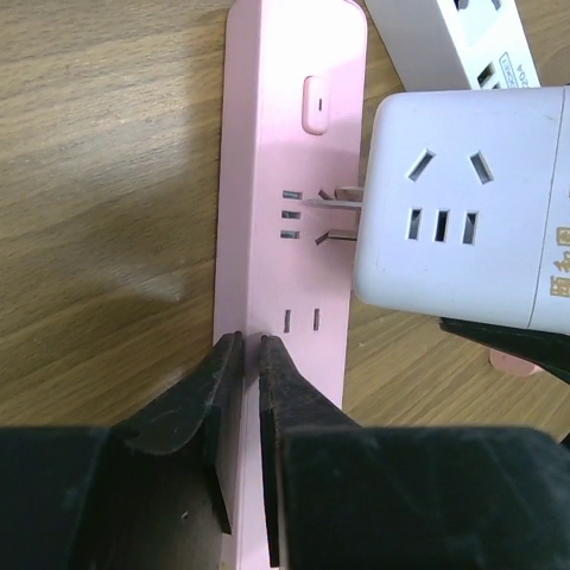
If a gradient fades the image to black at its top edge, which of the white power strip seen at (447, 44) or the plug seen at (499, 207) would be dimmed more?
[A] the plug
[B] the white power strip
B
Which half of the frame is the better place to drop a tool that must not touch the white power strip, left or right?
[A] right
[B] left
B
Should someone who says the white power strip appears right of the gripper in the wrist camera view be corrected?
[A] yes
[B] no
B
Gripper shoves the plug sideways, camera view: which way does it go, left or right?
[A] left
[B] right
B
